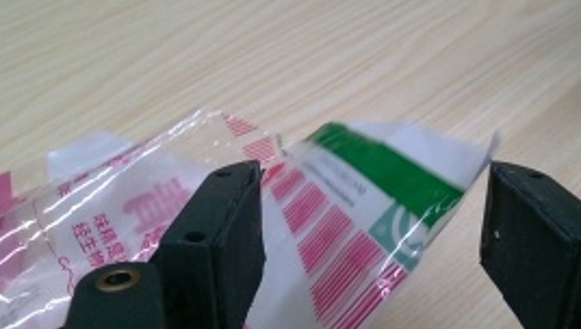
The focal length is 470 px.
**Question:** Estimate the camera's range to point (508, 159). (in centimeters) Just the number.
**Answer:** 19.2

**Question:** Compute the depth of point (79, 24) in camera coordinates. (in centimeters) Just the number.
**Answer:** 29.9

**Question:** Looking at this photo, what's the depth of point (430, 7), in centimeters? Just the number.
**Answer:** 27.6

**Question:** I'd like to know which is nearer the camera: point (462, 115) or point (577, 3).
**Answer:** point (462, 115)

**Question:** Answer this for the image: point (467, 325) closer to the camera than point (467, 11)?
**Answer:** yes

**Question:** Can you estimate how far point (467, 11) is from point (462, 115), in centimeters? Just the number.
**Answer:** 9.0

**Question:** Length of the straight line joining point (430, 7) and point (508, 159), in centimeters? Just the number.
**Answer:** 12.3

